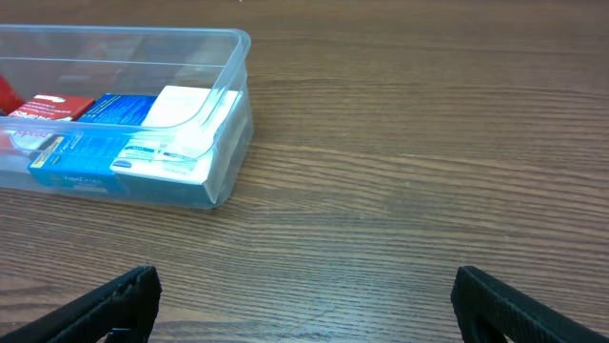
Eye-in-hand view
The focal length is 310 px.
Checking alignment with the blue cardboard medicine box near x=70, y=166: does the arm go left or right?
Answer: left
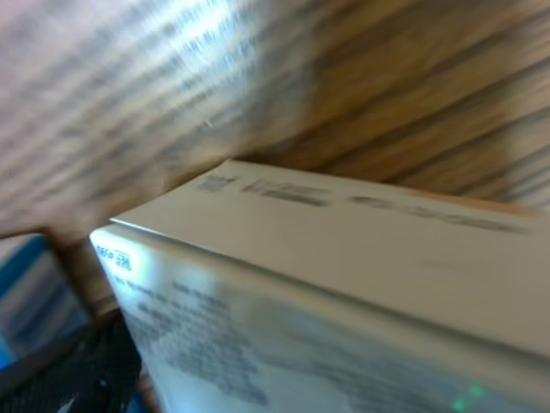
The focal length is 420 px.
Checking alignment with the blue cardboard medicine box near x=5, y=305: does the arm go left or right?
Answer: left
